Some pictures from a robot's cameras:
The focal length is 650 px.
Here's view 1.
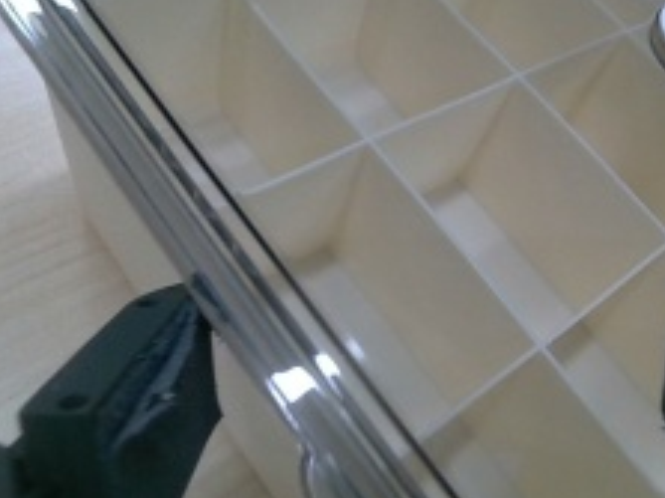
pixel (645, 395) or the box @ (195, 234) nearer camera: the box @ (195, 234)
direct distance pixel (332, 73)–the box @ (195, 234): 15 centimeters
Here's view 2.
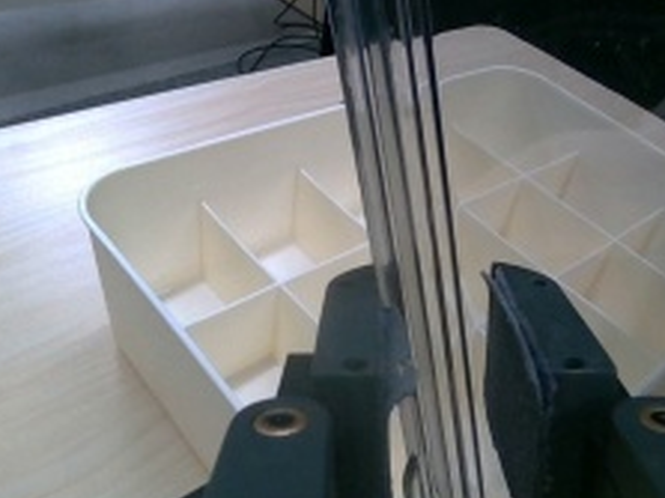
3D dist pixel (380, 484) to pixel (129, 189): 22 centimeters
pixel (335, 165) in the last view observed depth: 35 centimeters
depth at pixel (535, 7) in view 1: 23 centimeters
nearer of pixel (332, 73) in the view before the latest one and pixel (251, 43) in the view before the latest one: pixel (251, 43) in the view before the latest one
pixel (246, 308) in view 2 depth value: 27 centimeters
